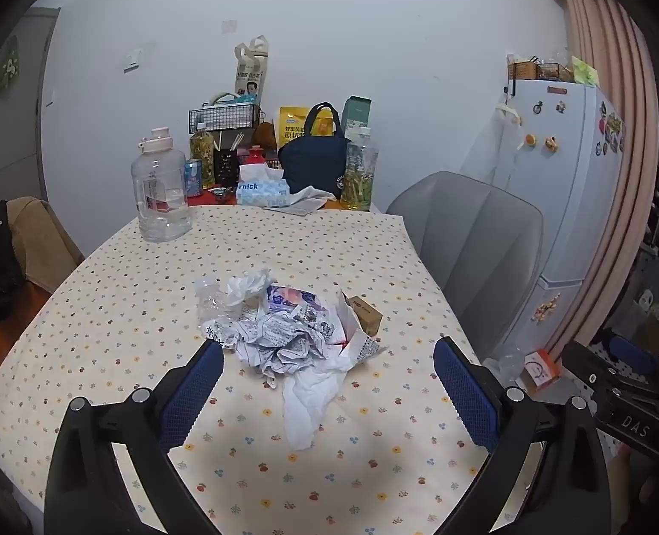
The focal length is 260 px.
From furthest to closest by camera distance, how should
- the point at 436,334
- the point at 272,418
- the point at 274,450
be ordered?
the point at 436,334 → the point at 272,418 → the point at 274,450

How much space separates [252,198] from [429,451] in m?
0.62

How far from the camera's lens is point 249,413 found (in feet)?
0.66

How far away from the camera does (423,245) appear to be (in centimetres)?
72.8

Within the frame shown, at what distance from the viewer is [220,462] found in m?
0.15

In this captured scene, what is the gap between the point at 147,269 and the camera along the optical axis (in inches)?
14.35

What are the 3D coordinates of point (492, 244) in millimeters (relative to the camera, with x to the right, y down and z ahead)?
(411, -58, 569)

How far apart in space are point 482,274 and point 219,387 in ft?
2.04

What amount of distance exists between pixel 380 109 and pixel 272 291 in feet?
3.19

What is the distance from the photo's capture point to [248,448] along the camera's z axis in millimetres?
172

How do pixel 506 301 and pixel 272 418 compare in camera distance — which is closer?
pixel 272 418

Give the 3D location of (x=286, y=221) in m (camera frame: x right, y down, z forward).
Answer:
(-0.097, -0.104, 0.579)

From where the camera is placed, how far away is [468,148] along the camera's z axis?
1.04 metres

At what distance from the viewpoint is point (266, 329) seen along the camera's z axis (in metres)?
0.22

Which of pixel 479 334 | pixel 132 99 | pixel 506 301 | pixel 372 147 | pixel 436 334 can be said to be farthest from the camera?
pixel 132 99

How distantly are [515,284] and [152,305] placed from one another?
0.67 m

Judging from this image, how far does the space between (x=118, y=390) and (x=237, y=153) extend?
2.808 feet

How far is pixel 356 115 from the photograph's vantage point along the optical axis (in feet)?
2.88

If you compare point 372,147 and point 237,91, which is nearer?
point 372,147

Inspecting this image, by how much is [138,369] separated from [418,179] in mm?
1204

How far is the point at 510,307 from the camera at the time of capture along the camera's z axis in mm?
466

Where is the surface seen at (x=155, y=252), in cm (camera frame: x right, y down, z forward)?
(-32.6, -2.8, 41.2)

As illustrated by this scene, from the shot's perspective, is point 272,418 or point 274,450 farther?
point 272,418
